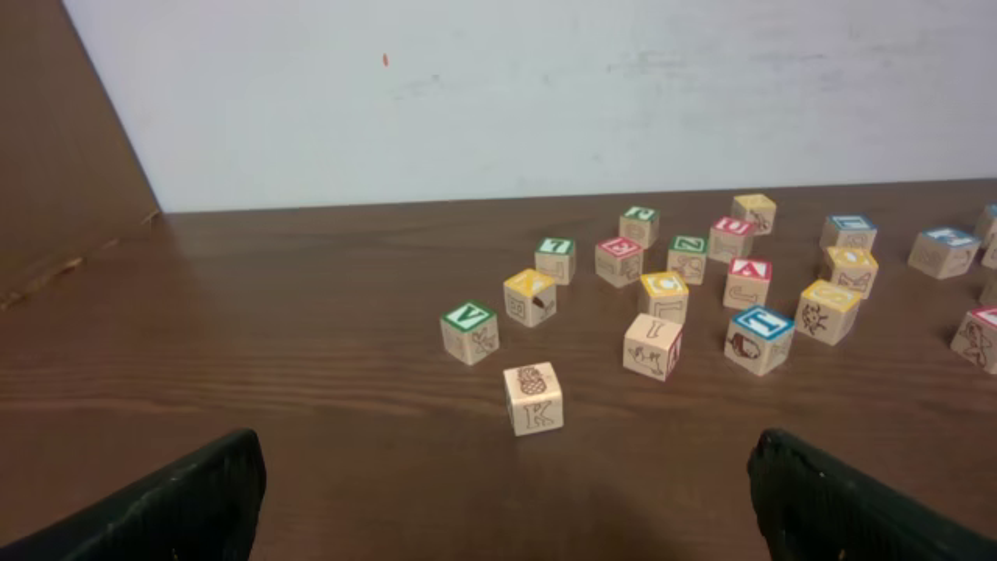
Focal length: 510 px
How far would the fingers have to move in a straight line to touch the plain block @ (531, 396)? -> 20.0 cm
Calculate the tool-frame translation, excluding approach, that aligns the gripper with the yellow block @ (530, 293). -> 2.1 cm right, then 10.4 cm down
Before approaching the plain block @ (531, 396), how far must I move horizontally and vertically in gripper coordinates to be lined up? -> 1.8 cm right, then 11.6 cm down
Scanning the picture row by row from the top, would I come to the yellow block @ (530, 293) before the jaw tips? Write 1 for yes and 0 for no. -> 1
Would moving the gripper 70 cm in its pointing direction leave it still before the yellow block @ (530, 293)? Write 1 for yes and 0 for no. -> 0
